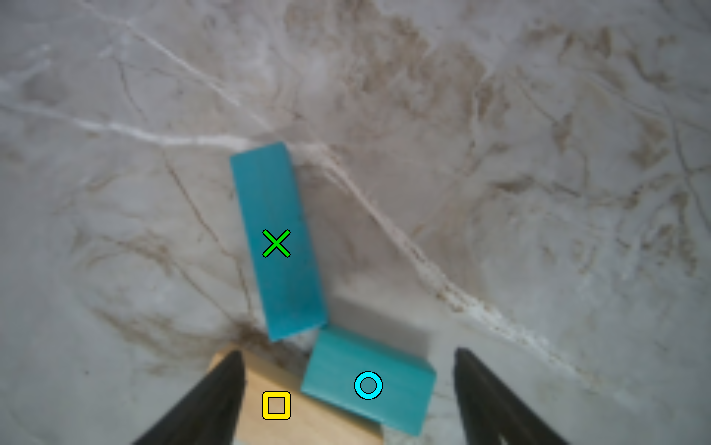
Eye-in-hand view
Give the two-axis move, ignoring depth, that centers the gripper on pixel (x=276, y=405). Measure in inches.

left: 1.4, then down: 1.5

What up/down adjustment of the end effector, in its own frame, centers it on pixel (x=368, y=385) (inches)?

down: 1.2

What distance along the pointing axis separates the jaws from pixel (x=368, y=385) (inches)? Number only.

0.5

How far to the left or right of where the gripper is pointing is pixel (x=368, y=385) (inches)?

right: 0.3

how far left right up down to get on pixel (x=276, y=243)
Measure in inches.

left: 1.5, then up: 0.9

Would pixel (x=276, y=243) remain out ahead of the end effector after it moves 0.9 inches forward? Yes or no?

Yes.

